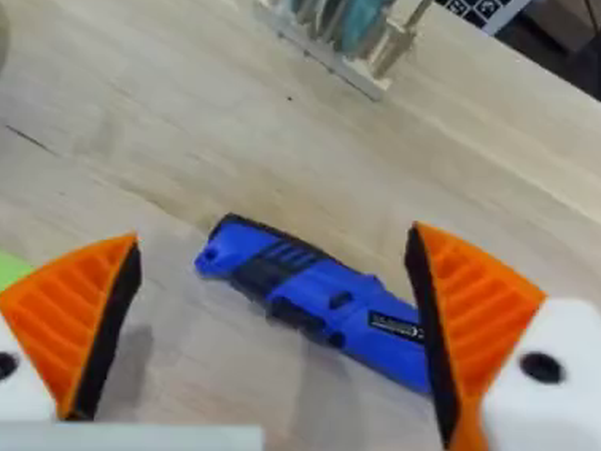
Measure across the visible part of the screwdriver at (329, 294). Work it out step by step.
Physical span ≈ 4.9 cm
Edge pixels: (308, 336), (345, 265)
Apparent span = sqrt((345 - 308)^2 + (336 - 265)^2) = 80 px
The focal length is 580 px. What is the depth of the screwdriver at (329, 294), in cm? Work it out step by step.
Distance from the camera = focal length * physical span / apparent span = 580 * 4.9 / 80 = 35.5 cm
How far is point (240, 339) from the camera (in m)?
0.368
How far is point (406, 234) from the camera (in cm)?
43.3
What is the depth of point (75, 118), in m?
0.391
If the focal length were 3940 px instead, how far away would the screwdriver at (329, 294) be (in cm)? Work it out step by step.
Distance from the camera = focal length * physical span / apparent span = 3940 * 4.9 / 80 = 241.3 cm
